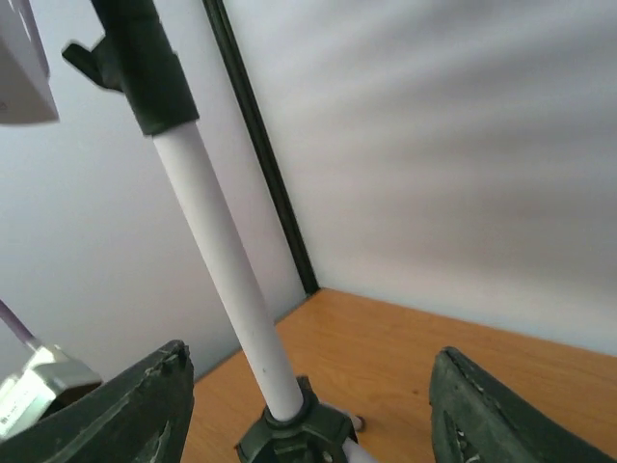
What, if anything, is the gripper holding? The gripper's fingers are apart and do not appear to be holding anything.
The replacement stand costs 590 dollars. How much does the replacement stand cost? 590 dollars
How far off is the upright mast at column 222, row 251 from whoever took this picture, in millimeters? Maybe 173 mm.
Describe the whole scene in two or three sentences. A white pole with dark fittings rises from a dark base on a brown wood-look surface, appearing tilted in the view. Pale walls stand behind it, with a black strip running down the corner. Two dark gripper fingers show at the bottom, and parts of white box-like objects appear at the left edge.
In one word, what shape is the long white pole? Cylindrical
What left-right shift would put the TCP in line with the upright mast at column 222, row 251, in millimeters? 42 mm to the left, approximately.
